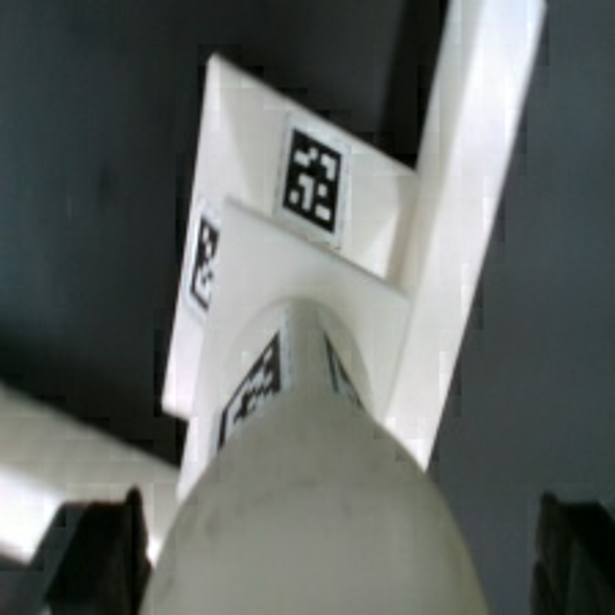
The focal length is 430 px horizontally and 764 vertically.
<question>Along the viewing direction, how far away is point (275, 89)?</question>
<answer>17.3 cm</answer>
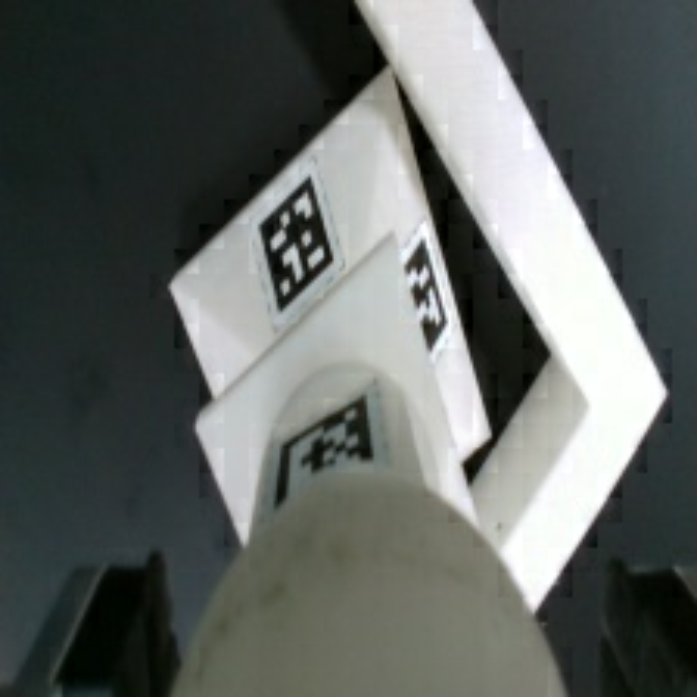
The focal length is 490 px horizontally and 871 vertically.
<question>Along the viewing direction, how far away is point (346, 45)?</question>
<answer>16.6 cm</answer>
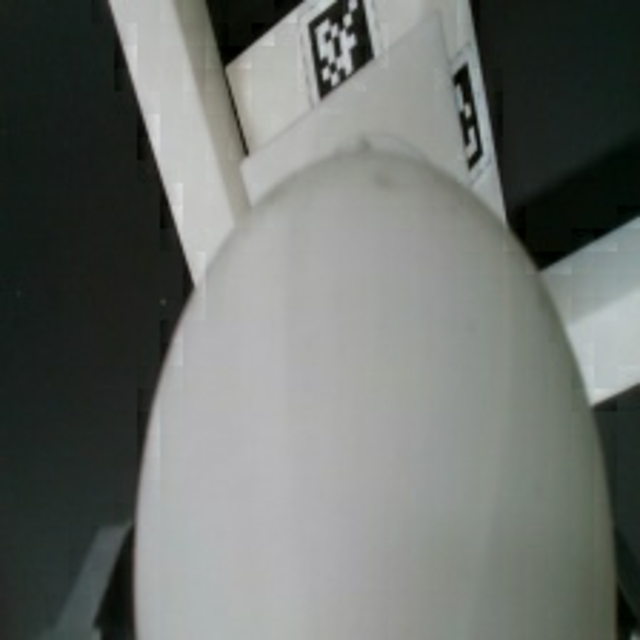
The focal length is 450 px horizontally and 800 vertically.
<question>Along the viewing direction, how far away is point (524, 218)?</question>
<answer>17.9 cm</answer>
